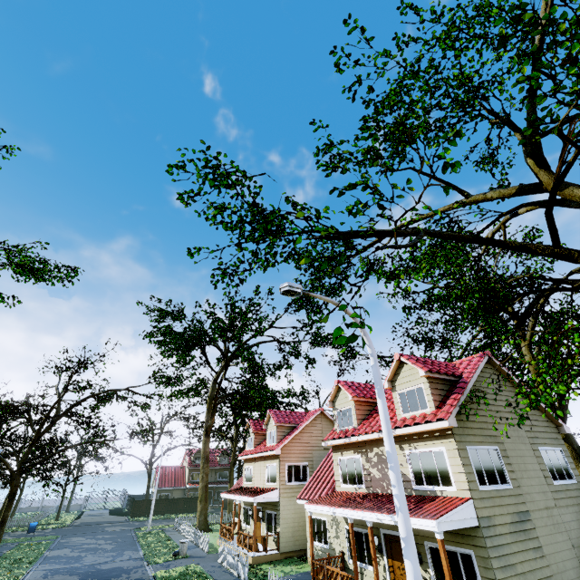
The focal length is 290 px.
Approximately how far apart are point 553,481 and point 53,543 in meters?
40.1

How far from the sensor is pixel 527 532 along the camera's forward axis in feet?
33.7

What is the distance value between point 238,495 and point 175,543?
9461 mm

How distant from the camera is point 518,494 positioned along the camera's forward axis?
36.1 feet

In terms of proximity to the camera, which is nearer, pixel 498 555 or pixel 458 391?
pixel 498 555

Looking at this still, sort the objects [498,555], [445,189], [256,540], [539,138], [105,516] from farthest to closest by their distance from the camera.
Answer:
[105,516] → [256,540] → [498,555] → [539,138] → [445,189]

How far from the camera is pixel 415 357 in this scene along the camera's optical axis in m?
14.1

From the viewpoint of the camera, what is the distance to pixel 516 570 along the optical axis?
9281 millimetres

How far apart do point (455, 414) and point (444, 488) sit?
2674 millimetres

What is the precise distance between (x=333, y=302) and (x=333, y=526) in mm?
16408

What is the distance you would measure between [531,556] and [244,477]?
2299 centimetres

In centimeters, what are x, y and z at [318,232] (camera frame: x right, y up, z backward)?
(78, 157, -790)

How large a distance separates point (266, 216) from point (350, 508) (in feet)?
39.8

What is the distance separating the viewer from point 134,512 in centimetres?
4381

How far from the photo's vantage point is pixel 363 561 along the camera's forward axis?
1326cm

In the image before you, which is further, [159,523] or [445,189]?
[159,523]

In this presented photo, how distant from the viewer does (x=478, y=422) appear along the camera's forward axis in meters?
11.9

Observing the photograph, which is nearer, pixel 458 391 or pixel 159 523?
pixel 458 391

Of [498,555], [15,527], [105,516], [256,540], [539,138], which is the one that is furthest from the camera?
[105,516]

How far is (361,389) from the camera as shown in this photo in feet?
56.3

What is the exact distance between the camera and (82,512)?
176 ft

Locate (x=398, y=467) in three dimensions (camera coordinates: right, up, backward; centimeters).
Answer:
(212, -347, -569)

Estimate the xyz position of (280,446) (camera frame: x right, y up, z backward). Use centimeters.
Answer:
(-73, -1203, -2231)
